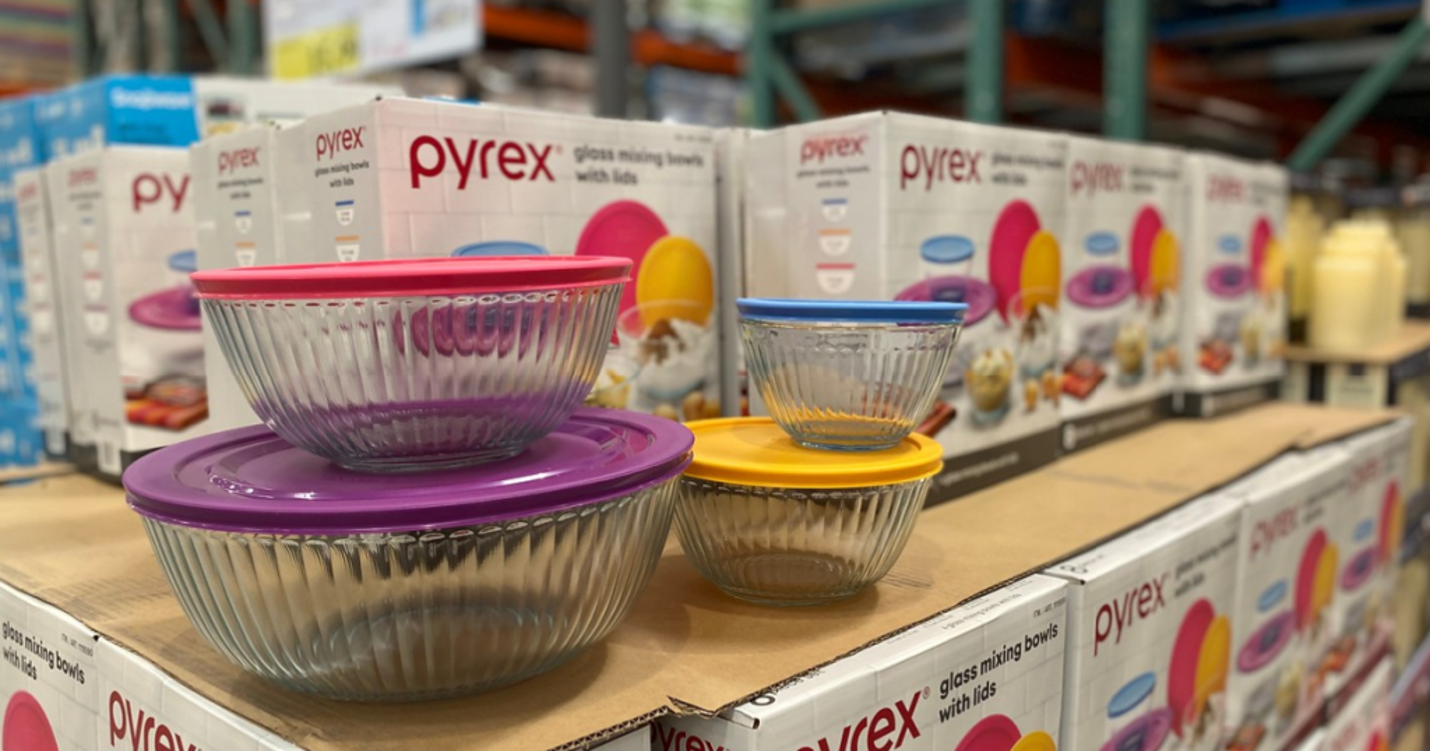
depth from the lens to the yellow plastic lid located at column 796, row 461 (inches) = 38
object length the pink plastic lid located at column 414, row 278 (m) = 0.22
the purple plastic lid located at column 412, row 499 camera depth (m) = 0.73
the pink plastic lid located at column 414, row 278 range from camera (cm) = 75
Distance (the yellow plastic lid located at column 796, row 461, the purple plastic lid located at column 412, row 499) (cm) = 30
